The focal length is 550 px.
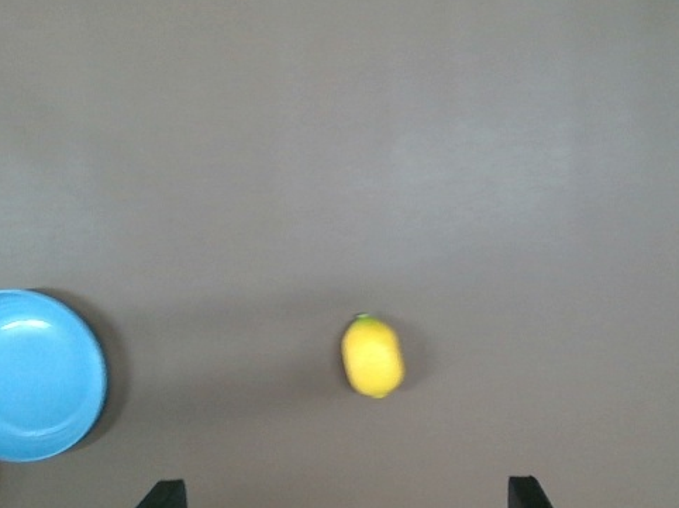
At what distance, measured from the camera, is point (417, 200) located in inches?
24.20

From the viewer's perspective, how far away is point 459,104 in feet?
1.985

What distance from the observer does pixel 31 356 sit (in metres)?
0.659

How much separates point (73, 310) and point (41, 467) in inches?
7.92

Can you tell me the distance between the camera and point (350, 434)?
0.636 meters

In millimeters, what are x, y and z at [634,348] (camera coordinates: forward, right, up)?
(598, 342, -109)

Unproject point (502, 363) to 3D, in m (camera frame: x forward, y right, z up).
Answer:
(0.614, 0.189, -0.128)

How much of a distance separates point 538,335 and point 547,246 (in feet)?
0.337

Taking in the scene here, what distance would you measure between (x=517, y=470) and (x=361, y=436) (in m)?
0.191

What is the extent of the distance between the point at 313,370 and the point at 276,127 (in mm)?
281

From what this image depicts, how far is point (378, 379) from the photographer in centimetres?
56.8

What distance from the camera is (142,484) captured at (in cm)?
66.3

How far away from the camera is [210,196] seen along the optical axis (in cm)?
63.7

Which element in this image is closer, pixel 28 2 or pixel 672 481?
pixel 672 481

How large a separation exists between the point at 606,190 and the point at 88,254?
59.7 cm

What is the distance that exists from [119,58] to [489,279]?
48.3cm

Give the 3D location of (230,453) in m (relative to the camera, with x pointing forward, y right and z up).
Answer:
(0.651, -0.130, -0.240)

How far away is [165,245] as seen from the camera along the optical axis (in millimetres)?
645

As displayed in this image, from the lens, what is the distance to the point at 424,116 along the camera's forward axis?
609 mm

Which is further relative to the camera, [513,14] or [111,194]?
[111,194]

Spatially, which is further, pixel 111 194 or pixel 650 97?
pixel 111 194
